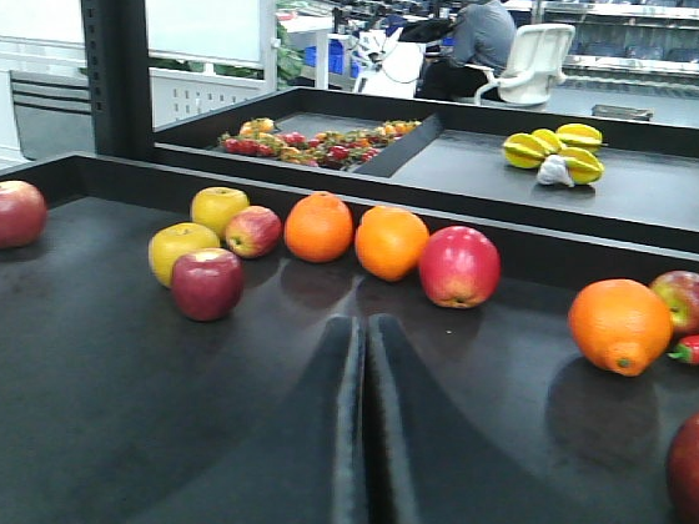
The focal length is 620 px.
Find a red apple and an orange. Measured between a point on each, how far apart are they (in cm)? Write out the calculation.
Red apple: pixel (458, 263), depth ≈ 69.8 cm
Orange: pixel (619, 321), depth ≈ 59.6 cm
Gap across the image ≈ 14.6 cm
Depth gap = 69.8 - 59.6 = 10.2 cm
Distance = √(gap across the image² + depth gap²) = √(14.6² + 10.2²) = 17.8 cm
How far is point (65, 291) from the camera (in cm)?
73.6
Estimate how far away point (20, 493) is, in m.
0.449
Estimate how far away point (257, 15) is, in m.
1.621
